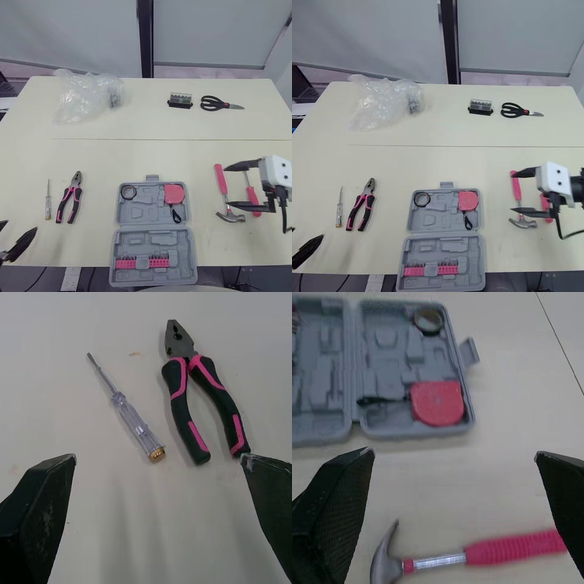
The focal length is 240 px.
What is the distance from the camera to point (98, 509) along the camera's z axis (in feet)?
0.55

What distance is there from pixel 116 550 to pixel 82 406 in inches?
4.69

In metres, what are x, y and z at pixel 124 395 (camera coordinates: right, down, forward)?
(-0.019, -0.037, 0.212)

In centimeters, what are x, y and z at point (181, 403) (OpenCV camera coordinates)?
(2.8, -2.8, 19.4)

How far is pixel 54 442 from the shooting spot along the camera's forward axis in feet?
0.62

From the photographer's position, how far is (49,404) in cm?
20.7

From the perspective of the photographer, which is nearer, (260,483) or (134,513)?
(260,483)

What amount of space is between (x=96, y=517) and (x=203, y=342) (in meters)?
0.20

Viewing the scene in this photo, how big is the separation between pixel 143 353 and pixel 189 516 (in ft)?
0.52

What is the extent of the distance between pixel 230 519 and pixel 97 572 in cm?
9.6

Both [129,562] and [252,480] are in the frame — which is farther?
[129,562]

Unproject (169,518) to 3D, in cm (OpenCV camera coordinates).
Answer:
(1.6, 5.6, 16.7)

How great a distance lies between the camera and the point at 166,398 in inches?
8.33

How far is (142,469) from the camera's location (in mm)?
182

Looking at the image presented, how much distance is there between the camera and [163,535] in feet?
0.53

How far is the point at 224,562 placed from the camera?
0.15 meters

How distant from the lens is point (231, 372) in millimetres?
226

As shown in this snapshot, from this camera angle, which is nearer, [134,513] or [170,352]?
[134,513]

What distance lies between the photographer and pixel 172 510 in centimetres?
17.0

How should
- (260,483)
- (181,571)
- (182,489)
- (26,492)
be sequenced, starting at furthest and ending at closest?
(182,489)
(181,571)
(260,483)
(26,492)

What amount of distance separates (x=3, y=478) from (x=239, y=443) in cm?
17.9

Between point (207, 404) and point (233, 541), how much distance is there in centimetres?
10.9

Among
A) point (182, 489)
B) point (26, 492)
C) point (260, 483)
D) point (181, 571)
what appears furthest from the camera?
point (182, 489)
